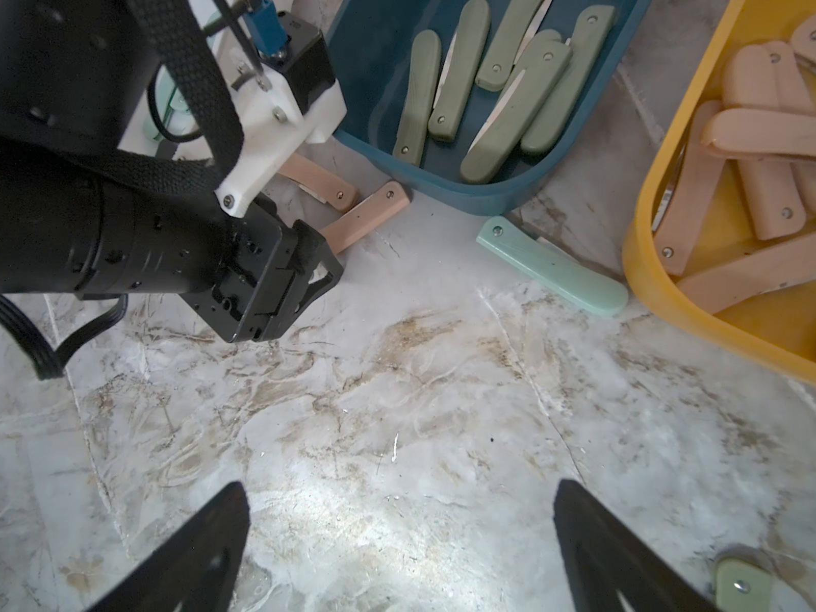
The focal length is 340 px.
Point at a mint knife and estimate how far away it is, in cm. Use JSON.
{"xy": [551, 268], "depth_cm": 21.6}
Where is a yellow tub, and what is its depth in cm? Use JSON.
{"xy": [643, 257], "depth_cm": 15.2}
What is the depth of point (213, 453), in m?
0.282
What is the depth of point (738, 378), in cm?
19.0
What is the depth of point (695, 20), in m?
0.217
